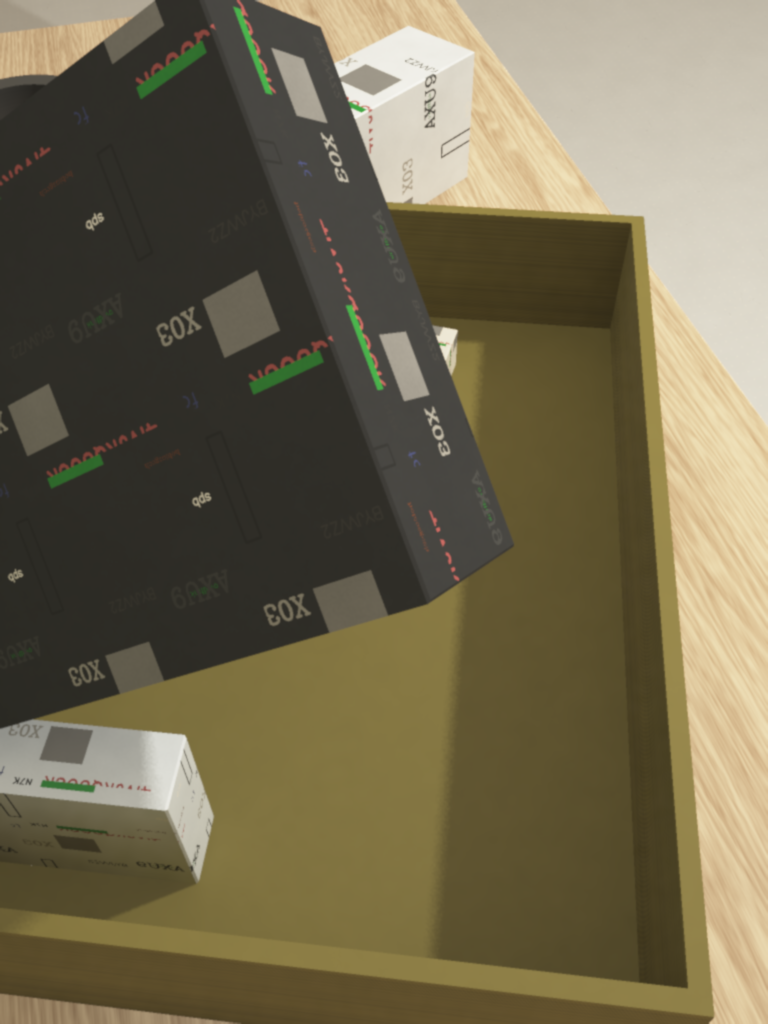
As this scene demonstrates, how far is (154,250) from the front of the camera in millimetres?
257

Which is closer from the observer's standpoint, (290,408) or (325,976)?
(290,408)

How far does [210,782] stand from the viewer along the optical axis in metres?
0.414

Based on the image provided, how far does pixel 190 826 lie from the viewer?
0.367m

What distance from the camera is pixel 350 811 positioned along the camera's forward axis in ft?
1.328

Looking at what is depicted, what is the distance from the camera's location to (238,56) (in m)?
0.242

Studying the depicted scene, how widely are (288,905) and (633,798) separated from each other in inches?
5.54

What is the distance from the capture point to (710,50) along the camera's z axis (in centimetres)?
230.4

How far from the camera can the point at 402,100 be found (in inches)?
24.14

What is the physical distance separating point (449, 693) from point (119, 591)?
0.631 ft

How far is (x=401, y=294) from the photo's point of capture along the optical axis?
27.8cm

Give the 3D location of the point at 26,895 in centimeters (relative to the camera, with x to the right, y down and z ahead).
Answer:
(-13.6, 14.5, 38.4)

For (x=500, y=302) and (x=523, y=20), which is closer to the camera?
(x=500, y=302)

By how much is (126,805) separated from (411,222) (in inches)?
13.92

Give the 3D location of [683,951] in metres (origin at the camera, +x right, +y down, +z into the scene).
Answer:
(0.089, 0.131, 0.302)

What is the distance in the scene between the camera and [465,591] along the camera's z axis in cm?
47.4

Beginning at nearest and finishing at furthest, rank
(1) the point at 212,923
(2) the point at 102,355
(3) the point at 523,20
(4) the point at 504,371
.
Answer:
(2) the point at 102,355
(1) the point at 212,923
(4) the point at 504,371
(3) the point at 523,20

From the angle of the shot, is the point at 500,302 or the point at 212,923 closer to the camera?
the point at 212,923

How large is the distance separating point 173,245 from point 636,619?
262 millimetres

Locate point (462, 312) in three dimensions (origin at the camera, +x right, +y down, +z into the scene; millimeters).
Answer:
(46, -118, 600)

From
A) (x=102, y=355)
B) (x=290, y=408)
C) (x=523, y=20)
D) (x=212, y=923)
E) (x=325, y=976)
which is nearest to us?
(x=290, y=408)

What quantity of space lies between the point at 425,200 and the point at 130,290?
459 millimetres

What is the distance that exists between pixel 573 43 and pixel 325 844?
2.329 meters
